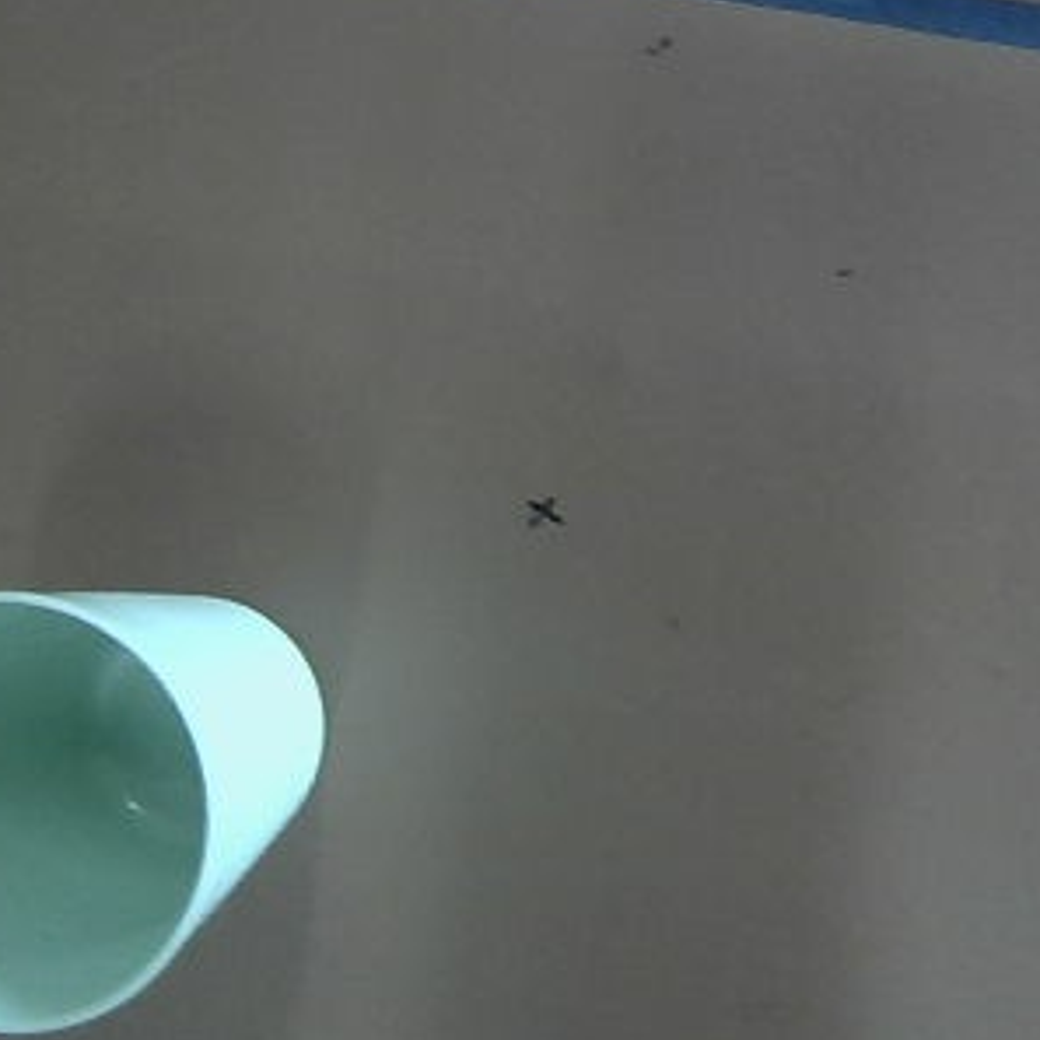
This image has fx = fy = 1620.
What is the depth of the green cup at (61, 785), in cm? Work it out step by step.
Real size ~ 8.4 cm
Edge pixels: (61, 597), (61, 1027)
Apparent size = 1027 - 597 = 430 px
Depth = focal length * real size / apparent size = 1620 * 8.4 / 430 = 31.6 cm
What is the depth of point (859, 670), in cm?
34.6
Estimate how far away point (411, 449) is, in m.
0.36
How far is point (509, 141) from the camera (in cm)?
35.9
